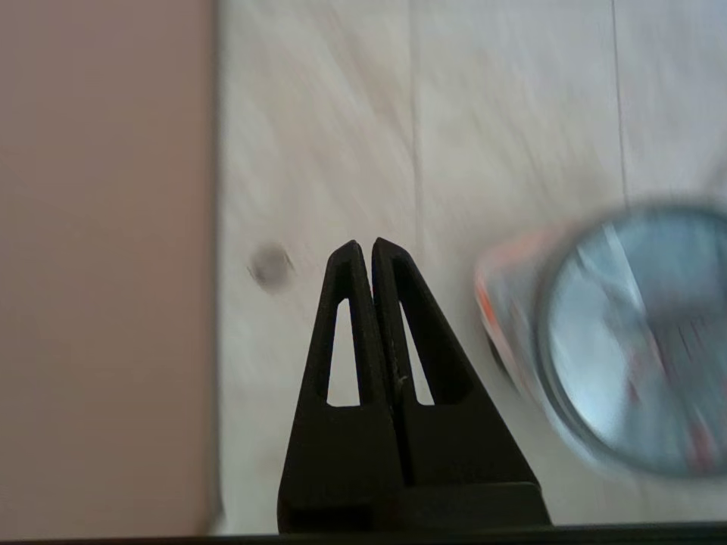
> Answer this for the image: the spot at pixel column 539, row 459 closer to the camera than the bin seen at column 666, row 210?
no
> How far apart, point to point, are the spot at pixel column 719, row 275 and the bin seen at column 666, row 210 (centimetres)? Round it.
roughly 10 cm
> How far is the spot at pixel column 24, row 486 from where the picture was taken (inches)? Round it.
Close to 14 in.
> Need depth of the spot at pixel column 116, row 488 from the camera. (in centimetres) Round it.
Approximately 44 cm.
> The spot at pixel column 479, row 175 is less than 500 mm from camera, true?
no
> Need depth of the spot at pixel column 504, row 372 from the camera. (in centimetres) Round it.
It's roughly 73 cm from the lens.
